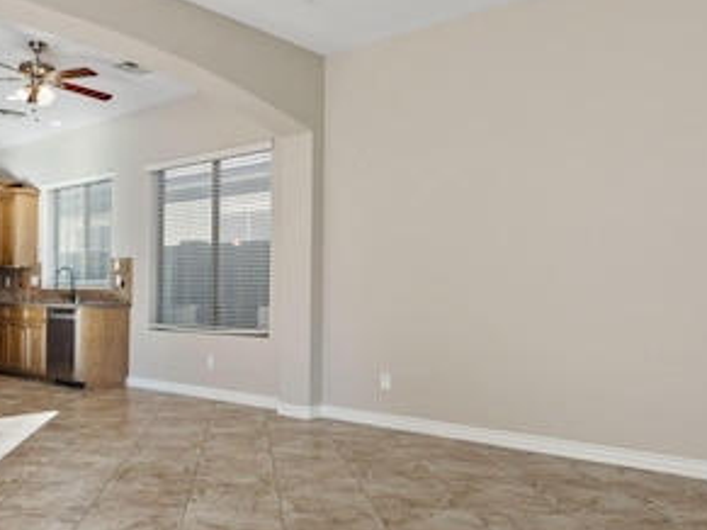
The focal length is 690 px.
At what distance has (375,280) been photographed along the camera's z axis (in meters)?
5.72

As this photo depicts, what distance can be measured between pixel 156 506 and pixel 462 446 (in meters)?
2.43

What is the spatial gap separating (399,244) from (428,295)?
0.48 m

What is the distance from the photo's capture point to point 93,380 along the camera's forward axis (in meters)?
7.22

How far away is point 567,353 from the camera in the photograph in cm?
484

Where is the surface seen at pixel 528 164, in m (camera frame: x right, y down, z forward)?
(1.17, -0.69, 5.06)

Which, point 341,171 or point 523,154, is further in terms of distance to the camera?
point 341,171

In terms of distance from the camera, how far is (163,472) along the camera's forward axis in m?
3.92

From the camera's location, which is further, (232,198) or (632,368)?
(232,198)

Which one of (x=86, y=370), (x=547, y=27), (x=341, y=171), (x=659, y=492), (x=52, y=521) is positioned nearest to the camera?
(x=52, y=521)

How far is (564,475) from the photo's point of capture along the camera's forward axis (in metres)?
4.28

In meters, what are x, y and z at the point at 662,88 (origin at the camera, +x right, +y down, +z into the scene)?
(1.84, -1.06, 4.60)

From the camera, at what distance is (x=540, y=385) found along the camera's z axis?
16.1 feet

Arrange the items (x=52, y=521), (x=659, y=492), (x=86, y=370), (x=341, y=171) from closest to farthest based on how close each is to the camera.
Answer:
(x=52, y=521), (x=659, y=492), (x=341, y=171), (x=86, y=370)

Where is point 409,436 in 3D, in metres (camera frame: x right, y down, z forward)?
(0.39, 1.30, 5.26)

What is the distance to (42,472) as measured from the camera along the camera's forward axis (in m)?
3.77

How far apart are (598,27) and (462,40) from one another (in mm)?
962

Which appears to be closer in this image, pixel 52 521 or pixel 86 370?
pixel 52 521

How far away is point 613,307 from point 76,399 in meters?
4.83

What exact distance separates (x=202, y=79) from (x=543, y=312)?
2.96 metres

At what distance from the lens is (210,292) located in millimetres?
7019

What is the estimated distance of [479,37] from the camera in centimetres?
531

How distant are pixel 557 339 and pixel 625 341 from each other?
16.5 inches
